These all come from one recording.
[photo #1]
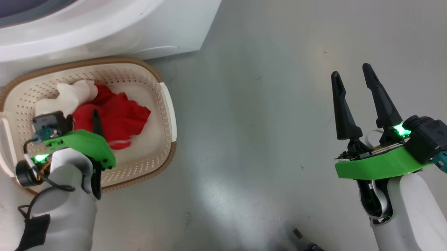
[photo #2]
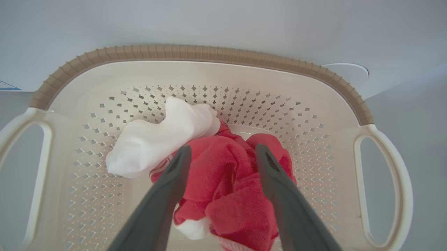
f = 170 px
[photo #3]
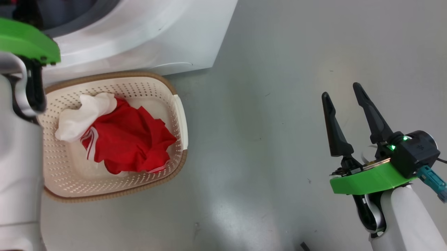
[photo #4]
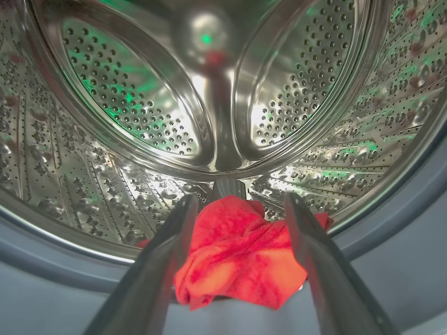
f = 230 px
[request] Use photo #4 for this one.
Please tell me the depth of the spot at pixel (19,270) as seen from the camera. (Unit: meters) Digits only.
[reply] 0.163
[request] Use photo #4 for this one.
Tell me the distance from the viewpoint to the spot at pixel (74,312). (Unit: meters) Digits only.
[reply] 0.154
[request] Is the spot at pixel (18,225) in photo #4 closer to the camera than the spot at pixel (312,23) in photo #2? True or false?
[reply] False
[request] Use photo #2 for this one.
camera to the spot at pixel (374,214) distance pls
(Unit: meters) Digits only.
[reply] 0.330
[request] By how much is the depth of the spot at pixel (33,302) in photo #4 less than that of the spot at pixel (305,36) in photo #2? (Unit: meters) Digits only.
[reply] 0.027
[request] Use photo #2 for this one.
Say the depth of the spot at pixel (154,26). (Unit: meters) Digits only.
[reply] 0.155
